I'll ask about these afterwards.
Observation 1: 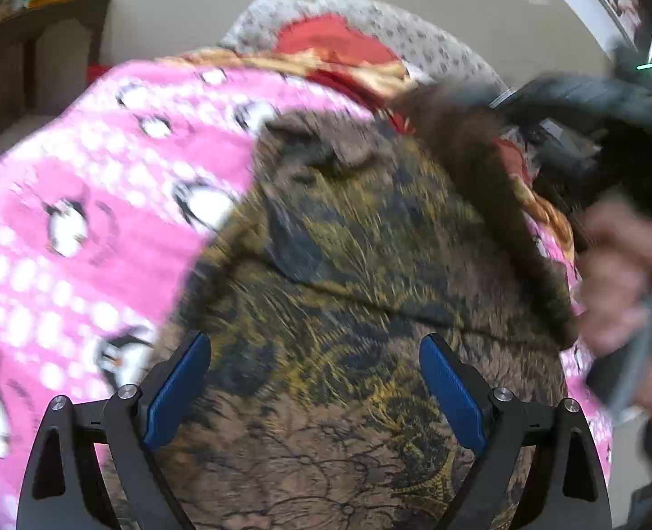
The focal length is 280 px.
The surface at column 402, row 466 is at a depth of 5.0 inches.
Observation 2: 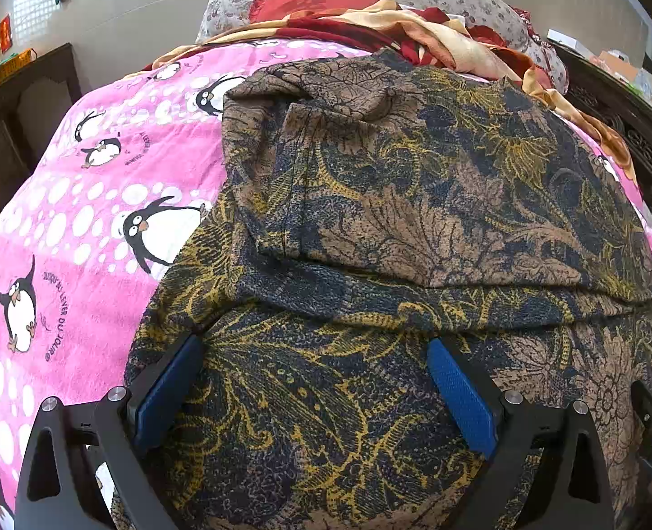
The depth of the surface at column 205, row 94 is 7.6 inches.
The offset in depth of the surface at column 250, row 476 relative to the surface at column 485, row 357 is -1.2 inches.
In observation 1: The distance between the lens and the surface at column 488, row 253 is 10.8 inches.
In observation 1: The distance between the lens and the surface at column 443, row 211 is 11.1 inches.
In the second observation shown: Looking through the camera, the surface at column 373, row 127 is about 6.6 inches away.
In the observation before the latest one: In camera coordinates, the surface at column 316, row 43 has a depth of 23.0 inches.
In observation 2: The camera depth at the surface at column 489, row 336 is 4.2 inches.
